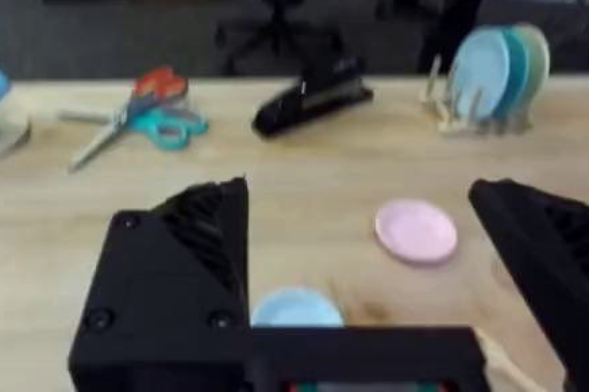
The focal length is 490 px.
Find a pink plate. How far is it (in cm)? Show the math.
Pixel: (416, 231)
Endpoints: (376, 231), (454, 231)
Size in pixels = 454 - 376 = 78 px
Real size ≈ 8.0 cm
Distance from the camera = focal length * real size / size in pixels = 490 * 8.0 / 78 = 50.3 cm
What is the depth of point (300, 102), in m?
0.628
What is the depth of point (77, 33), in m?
2.811
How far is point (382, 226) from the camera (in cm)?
50.2
